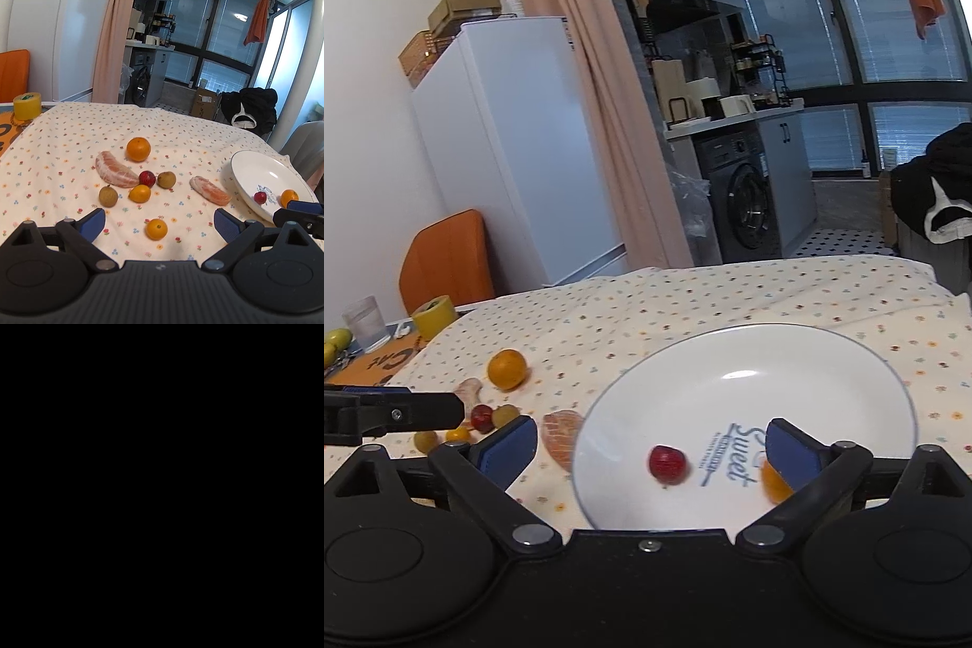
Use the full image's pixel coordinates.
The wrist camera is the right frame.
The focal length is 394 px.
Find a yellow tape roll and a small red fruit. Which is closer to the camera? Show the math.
Yellow tape roll: pixel (431, 316), depth: about 60.1 cm
Small red fruit: pixel (666, 463), depth: about 22.7 cm
Compare the depths: 22.7 < 60.1
Closer to the camera: small red fruit
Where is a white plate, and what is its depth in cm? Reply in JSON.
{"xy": [743, 390], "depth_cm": 28.5}
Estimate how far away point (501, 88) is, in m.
0.91
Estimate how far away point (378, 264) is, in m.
1.18
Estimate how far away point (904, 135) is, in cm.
194.3
